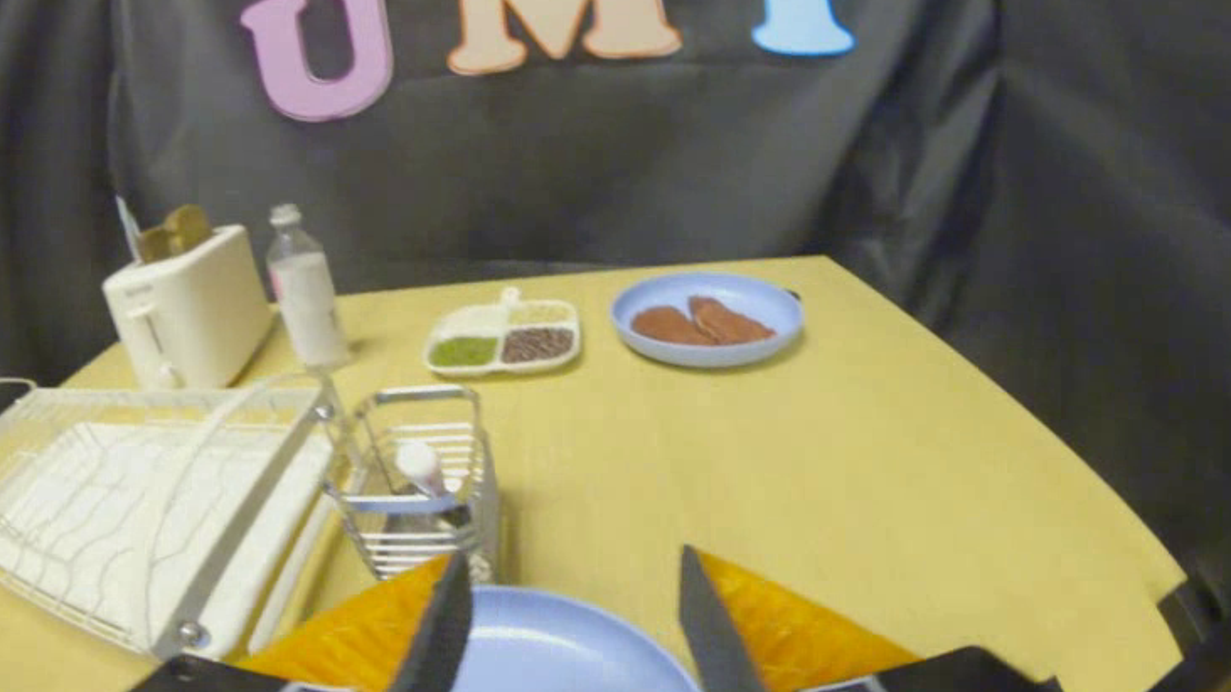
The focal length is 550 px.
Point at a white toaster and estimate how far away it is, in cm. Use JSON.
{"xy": [191, 305], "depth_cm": 45.9}
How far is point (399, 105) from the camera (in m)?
0.73
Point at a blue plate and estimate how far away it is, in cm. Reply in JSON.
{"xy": [745, 293], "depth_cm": 60.8}
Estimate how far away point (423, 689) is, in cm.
8.2
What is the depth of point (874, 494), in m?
0.34
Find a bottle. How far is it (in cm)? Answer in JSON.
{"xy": [302, 280], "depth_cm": 48.9}
